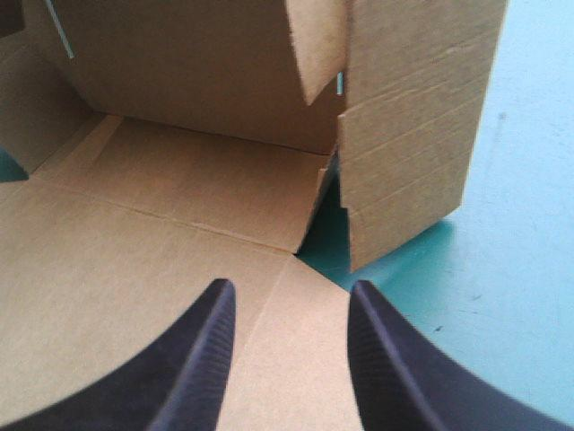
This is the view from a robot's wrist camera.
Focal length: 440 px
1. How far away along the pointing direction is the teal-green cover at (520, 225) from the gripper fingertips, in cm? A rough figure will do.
About 18 cm, forward only.
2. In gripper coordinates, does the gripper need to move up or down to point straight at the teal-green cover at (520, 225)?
For pointing at the teal-green cover at (520, 225), the required vertical shift in the gripper frame is down.
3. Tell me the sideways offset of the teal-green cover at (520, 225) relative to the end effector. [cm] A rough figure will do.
Roughly 16 cm right for the teal-green cover at (520, 225).
